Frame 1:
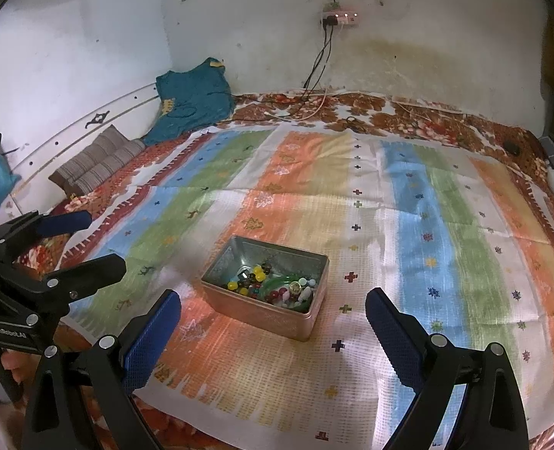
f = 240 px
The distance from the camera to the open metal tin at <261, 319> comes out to 26.6 cm.
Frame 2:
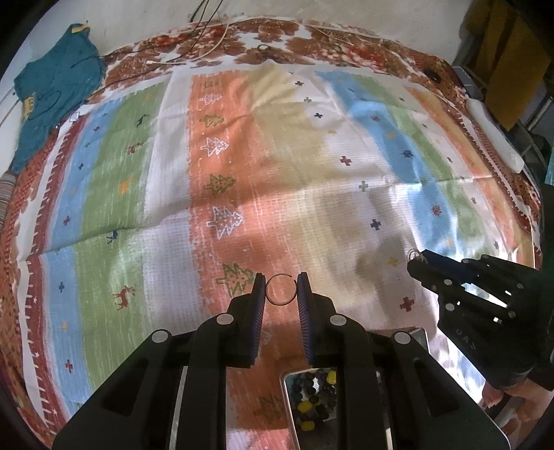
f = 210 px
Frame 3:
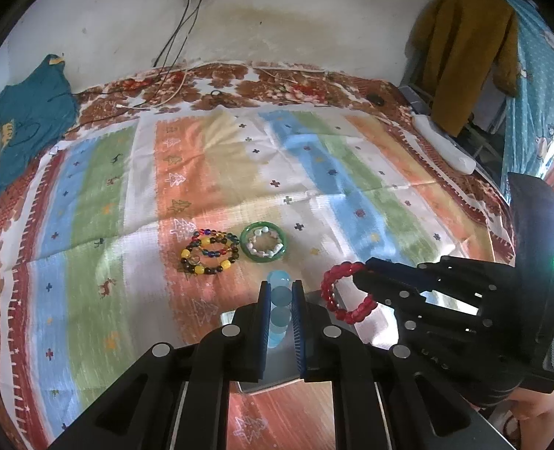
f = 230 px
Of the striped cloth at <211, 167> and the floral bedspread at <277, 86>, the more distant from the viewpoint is the floral bedspread.
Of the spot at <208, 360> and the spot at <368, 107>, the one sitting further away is the spot at <368, 107>.
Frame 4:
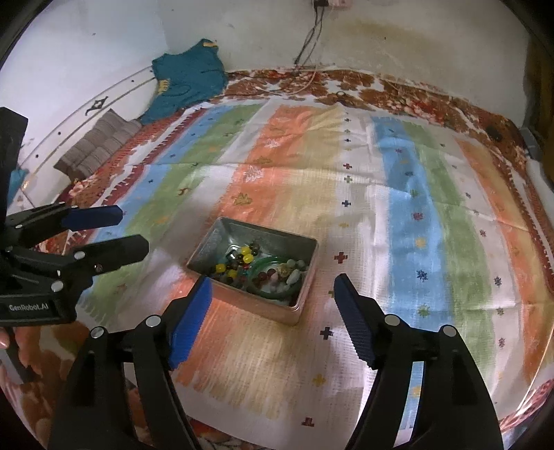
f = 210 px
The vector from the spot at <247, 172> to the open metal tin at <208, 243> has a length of 21.6 cm.
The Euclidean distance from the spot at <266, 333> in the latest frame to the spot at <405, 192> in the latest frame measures 35.5 cm.
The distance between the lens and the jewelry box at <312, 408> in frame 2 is 15.4 cm.
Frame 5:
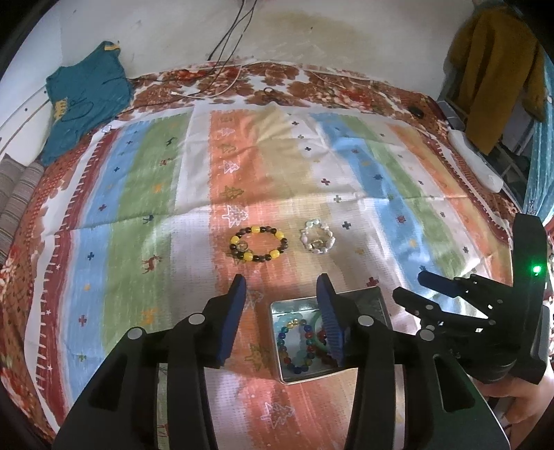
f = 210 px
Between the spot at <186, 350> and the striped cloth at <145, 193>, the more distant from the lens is the striped cloth at <145, 193>.
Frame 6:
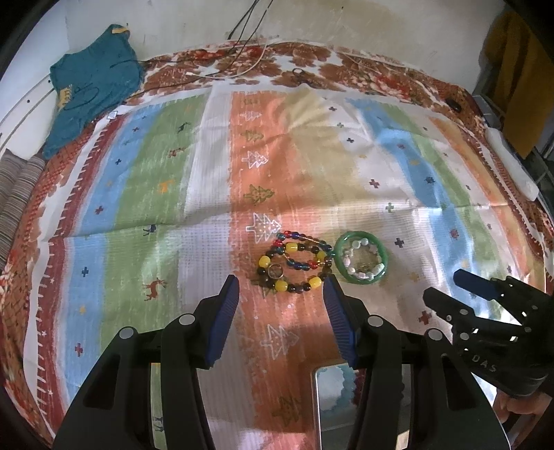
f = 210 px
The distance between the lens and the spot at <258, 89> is 46.8 cm.
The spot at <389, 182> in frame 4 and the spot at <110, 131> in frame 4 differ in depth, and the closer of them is the spot at <389, 182> in frame 4.
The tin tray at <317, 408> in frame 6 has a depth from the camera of 11.9 cm.
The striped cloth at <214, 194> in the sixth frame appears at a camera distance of 29.1 cm.
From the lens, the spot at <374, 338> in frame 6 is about 6.8 cm away.
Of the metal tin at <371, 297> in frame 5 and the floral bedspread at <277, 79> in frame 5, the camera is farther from the floral bedspread.
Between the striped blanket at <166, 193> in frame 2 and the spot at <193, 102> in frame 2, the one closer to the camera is the striped blanket at <166, 193> in frame 2.
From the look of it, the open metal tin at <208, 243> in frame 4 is 27.1 cm from the camera.
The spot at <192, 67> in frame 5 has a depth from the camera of 67.3 cm.
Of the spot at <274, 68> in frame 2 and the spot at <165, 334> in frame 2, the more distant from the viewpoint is the spot at <274, 68> in frame 2.
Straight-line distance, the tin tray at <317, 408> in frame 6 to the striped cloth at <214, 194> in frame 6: 28.3 cm.
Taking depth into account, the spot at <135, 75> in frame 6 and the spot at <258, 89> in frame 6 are 47.6 cm apart.
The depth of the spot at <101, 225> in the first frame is 48.3 cm.
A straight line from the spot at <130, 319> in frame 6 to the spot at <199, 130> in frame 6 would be 34.4 cm long.
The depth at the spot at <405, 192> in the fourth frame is 36.2 cm.
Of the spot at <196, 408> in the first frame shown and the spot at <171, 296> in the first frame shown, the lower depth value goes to the spot at <171, 296> in the first frame shown.
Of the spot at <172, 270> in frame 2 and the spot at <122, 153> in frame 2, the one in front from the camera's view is the spot at <172, 270> in frame 2.
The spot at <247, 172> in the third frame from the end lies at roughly 43.6 cm from the camera.
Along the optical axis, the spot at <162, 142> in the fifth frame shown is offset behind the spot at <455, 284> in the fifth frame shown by 27.5 cm.
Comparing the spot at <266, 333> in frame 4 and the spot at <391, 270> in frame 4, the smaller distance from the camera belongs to the spot at <266, 333> in frame 4.
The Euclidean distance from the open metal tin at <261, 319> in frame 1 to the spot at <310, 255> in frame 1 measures 10.1 cm.
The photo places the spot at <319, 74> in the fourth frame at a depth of 79.5 cm.
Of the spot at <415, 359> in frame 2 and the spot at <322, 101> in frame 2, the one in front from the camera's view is the spot at <415, 359> in frame 2.
